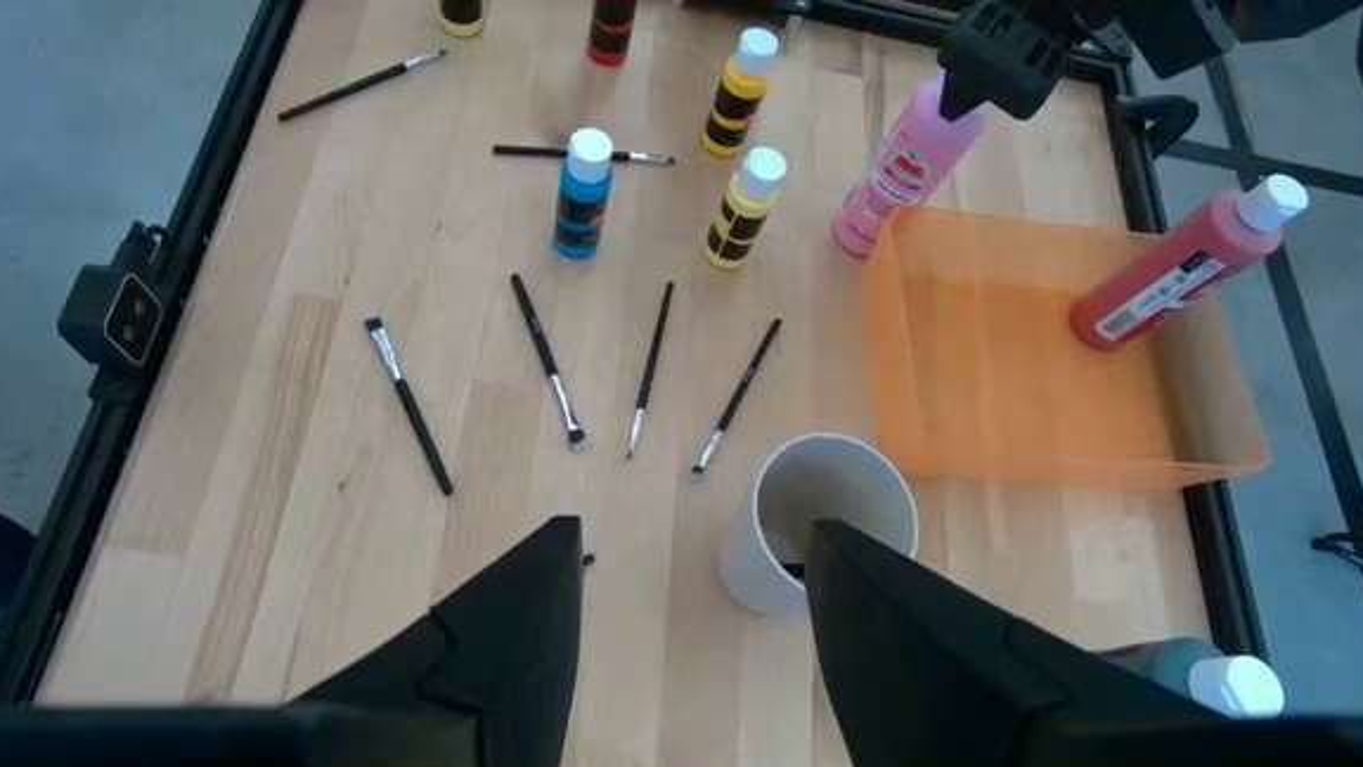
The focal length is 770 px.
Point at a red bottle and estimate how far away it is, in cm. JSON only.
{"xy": [1179, 266], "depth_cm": 51.5}
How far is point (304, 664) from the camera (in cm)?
42.7
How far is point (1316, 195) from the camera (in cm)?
204.1
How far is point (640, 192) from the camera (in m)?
0.590
